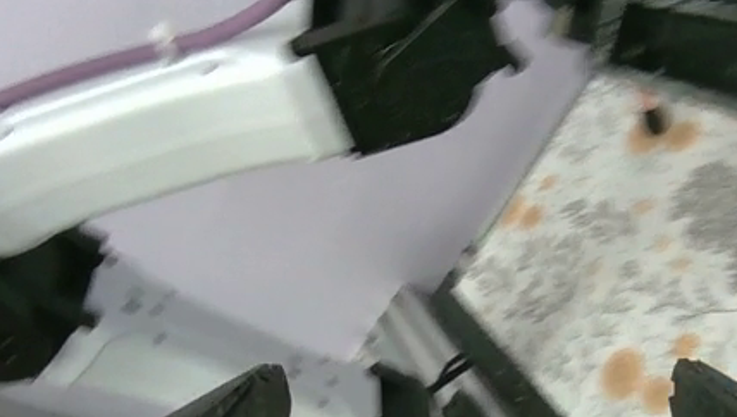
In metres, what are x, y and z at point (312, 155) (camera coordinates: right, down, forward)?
(-0.023, -0.022, 0.331)

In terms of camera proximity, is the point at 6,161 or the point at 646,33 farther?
the point at 6,161

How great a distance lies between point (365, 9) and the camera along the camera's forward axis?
0.306 m

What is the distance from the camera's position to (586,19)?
0.707 feet

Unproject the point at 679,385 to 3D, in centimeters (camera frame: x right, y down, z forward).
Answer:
(6.0, 3.4, 13.5)

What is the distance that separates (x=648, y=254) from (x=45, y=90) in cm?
41.4

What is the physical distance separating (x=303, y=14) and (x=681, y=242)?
1.135ft

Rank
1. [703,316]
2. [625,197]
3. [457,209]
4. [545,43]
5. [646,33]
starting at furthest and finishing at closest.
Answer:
1. [457,209]
2. [545,43]
3. [625,197]
4. [703,316]
5. [646,33]

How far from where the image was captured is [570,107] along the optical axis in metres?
0.741

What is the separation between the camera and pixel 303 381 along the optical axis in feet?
1.564

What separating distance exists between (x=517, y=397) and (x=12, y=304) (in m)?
0.385

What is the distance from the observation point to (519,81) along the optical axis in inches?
31.24

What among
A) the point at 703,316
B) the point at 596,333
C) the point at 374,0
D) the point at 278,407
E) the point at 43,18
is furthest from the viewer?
the point at 43,18

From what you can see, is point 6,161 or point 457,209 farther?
point 457,209

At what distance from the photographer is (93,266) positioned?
1.400ft

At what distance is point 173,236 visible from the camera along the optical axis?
76.2 cm

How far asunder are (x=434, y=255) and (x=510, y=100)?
19.5cm

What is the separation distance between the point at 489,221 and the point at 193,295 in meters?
0.318

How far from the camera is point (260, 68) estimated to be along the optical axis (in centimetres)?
31.2

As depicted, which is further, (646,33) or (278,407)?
(646,33)

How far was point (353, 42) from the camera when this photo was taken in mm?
299

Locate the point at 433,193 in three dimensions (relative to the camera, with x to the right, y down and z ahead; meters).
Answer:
(0.073, -0.015, 0.827)

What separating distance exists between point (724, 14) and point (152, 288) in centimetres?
34.9
